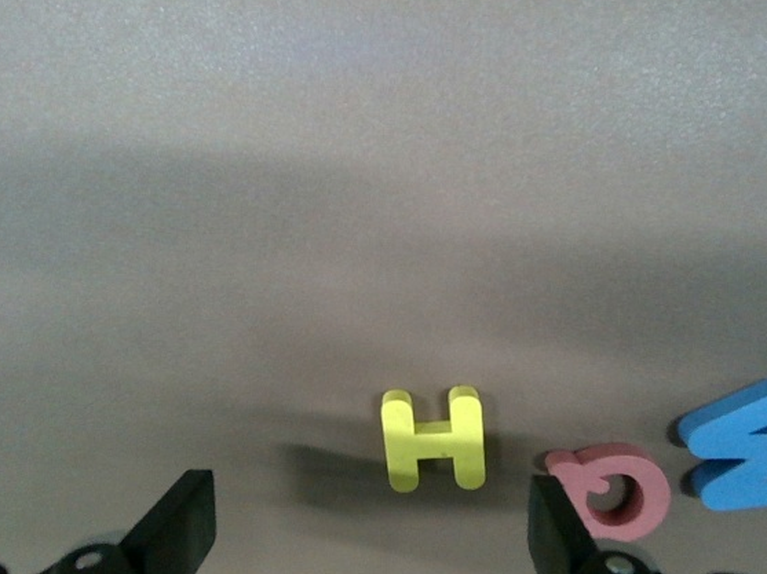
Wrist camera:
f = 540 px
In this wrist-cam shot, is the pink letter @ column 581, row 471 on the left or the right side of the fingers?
Right.
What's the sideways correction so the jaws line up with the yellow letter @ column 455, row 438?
My estimate is 1 in right.
